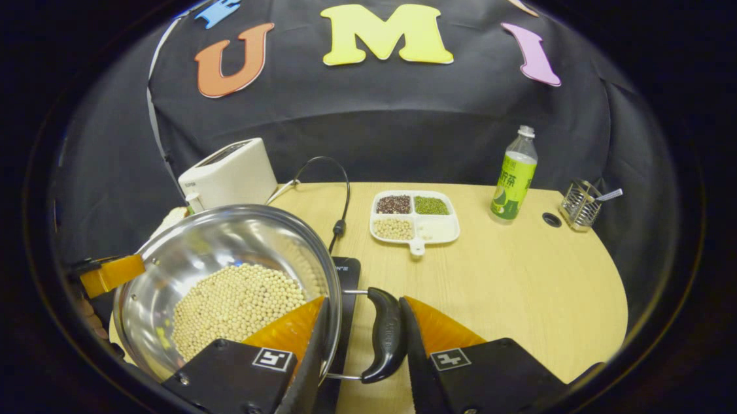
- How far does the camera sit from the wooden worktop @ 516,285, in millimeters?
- 240 mm.
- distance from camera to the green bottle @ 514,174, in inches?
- 12.1 in.
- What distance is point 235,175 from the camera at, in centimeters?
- 33.0 cm.
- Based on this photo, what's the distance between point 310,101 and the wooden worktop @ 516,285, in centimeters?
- 66.0 cm.
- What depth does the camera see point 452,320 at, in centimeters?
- 9.5 cm.
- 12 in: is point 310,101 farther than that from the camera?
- Yes.
